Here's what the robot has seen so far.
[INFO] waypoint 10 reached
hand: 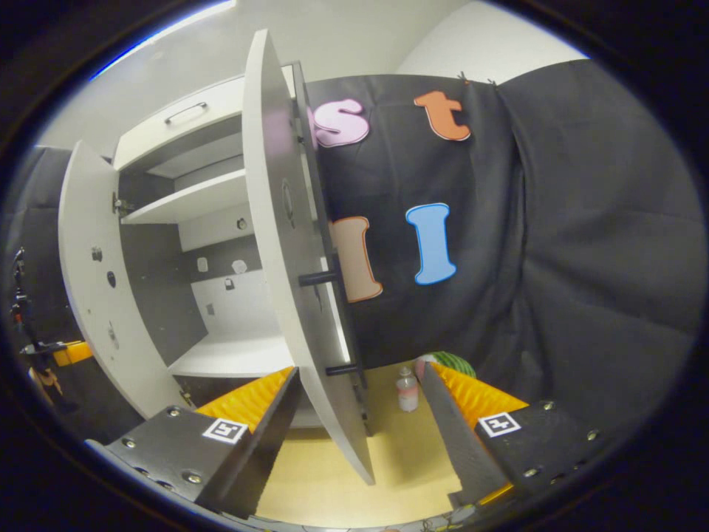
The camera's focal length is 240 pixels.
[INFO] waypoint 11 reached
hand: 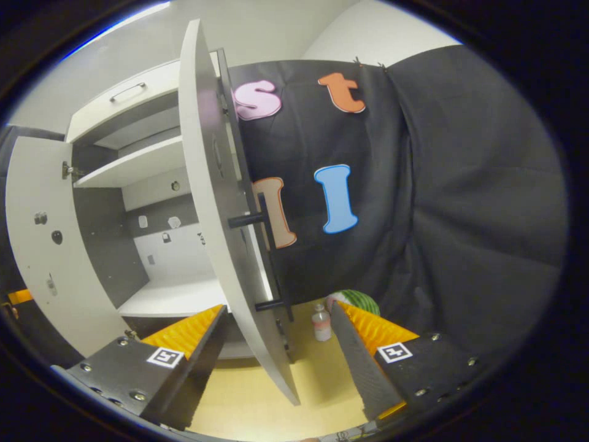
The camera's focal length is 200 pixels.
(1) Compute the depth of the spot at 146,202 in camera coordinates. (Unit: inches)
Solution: ~23.0 in
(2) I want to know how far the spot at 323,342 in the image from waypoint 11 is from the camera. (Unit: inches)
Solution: ~27.2 in
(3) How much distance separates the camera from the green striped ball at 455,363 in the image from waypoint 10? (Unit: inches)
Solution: ~26.7 in
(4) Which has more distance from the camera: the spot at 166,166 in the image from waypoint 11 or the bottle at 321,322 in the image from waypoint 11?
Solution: the bottle at 321,322 in the image from waypoint 11
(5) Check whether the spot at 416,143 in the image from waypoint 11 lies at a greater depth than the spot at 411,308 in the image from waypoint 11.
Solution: no
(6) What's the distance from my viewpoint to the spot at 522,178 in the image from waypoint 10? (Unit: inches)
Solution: ~26.4 in
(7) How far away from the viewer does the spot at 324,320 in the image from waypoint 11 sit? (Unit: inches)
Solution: ~27.1 in
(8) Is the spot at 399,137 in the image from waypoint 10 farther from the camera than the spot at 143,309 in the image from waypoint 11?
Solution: yes
